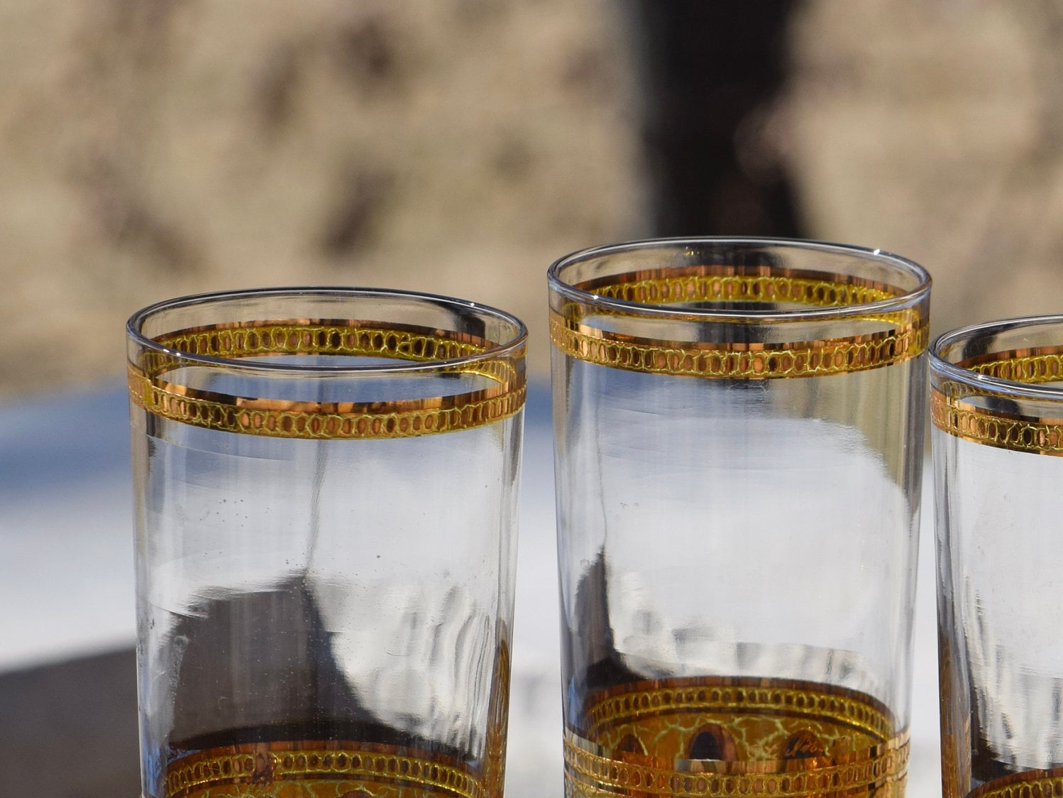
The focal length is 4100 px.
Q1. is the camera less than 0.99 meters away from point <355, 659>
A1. yes

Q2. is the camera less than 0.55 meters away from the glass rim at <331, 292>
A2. no

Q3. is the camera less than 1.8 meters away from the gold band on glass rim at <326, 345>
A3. yes

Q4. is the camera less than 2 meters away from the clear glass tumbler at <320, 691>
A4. yes

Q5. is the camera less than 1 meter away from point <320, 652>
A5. yes

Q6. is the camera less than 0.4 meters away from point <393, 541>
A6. no

